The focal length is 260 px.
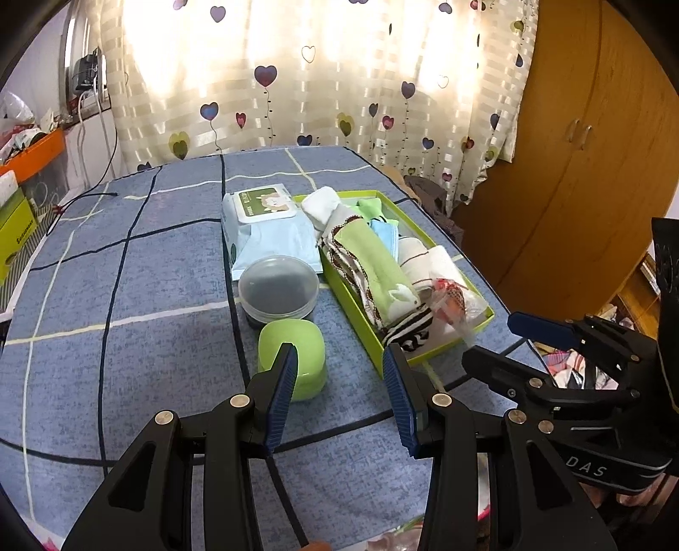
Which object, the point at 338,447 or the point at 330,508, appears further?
the point at 338,447

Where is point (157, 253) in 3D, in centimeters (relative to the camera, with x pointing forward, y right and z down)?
(29.7, -24.9, -4.3)

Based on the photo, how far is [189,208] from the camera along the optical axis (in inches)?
14.63

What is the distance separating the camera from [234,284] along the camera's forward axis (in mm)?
281

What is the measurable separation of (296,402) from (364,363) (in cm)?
7.5

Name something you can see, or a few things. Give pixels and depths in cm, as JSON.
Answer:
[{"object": "worktop", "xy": [127, 317], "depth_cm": 22.4}, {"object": "pale-blue wipes pack", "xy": [267, 233], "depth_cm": 25.3}]

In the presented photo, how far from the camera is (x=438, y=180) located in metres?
0.942

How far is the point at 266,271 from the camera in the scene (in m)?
0.227

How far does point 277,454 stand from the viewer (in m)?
0.171

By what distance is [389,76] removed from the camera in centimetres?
60.2

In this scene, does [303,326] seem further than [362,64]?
No

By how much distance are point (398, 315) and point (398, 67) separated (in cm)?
80.0

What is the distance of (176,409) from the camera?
17.7 centimetres

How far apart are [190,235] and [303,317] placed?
0.235 meters

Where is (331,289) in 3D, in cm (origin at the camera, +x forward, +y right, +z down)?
(29.6, -0.7, 0.5)

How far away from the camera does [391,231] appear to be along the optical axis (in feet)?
0.898

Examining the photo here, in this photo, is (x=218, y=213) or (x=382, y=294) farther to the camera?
(x=218, y=213)

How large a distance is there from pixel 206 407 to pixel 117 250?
28.7 centimetres
